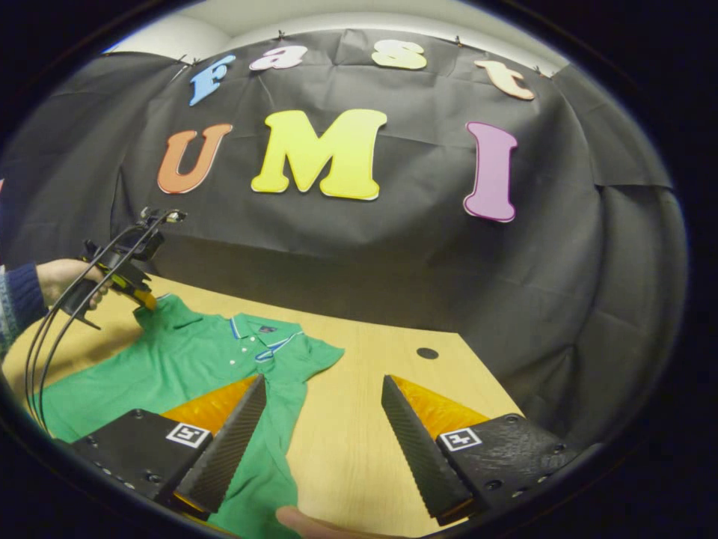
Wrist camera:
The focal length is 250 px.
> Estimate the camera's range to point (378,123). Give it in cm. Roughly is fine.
54 cm
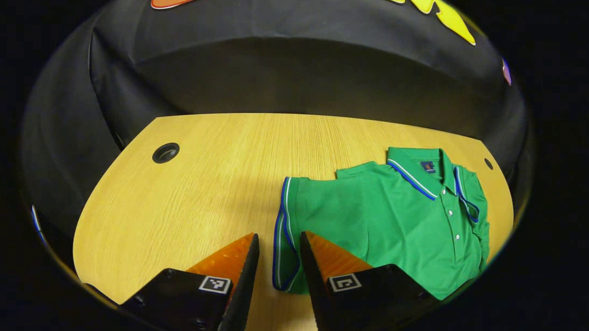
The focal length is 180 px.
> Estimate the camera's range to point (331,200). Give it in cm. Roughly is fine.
19 cm
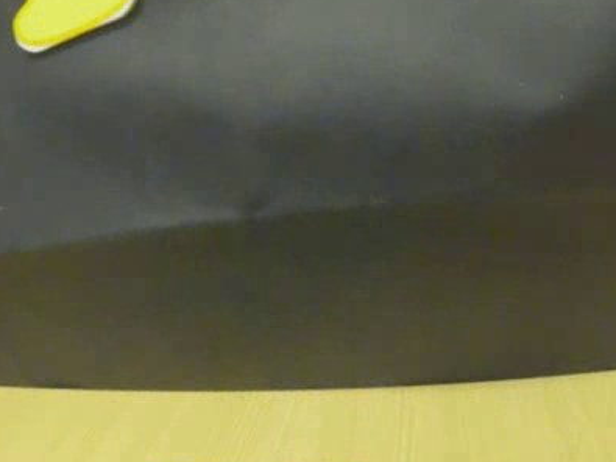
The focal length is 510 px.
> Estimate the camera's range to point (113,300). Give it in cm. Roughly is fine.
36 cm
